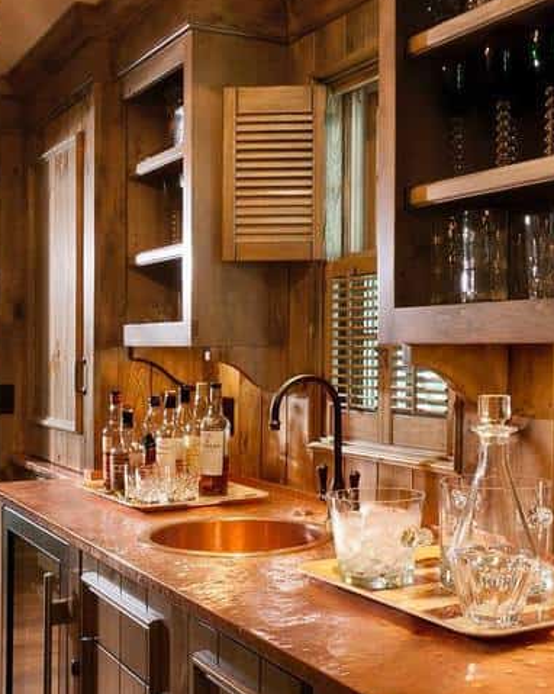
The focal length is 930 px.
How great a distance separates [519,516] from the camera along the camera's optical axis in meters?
1.52

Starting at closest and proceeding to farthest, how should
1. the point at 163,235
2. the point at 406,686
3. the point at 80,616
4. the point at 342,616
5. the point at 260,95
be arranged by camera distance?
the point at 406,686 → the point at 342,616 → the point at 80,616 → the point at 260,95 → the point at 163,235

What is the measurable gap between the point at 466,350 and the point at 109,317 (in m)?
1.43

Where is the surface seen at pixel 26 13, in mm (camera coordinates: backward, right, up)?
(-3009, -817, 1084)

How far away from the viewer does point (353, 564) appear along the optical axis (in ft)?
5.44

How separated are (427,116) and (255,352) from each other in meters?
1.03

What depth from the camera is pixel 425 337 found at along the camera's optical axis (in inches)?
65.3

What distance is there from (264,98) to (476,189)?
1.06 meters

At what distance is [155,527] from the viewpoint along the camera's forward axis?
2.21 meters

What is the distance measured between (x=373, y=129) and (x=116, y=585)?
1.31 meters

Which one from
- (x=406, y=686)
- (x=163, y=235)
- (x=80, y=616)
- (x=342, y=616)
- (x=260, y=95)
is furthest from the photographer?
(x=163, y=235)

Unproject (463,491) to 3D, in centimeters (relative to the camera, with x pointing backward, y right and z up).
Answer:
(-154, 30, -24)

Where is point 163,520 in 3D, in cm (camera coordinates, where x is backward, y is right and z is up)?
(-228, -28, -43)

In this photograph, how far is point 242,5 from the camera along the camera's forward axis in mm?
2575

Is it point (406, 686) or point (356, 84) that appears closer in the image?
point (406, 686)

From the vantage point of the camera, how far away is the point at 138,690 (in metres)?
1.82

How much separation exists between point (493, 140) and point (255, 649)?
1042 mm

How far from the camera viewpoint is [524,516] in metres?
1.52

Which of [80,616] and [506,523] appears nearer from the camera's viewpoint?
[506,523]

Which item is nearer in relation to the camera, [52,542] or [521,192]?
[521,192]

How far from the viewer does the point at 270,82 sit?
2636 millimetres

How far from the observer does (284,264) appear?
264cm

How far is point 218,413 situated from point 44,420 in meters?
1.06
